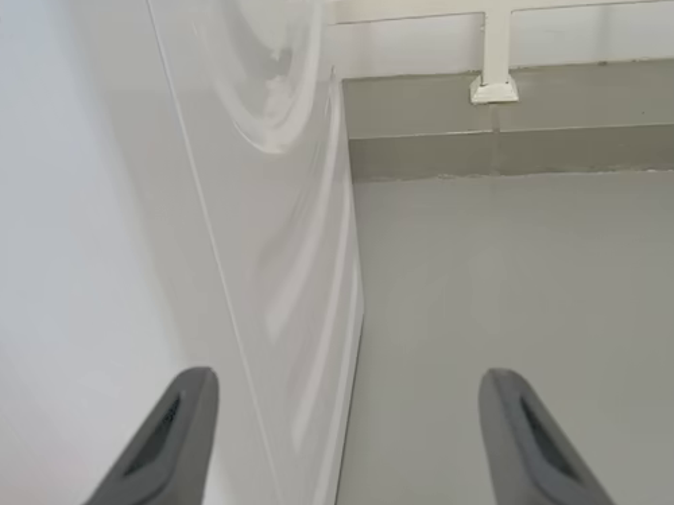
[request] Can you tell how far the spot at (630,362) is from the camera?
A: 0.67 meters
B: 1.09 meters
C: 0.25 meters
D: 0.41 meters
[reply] A
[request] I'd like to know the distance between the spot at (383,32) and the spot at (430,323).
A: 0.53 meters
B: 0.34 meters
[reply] A
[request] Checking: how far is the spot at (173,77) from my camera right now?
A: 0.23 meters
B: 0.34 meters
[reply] A
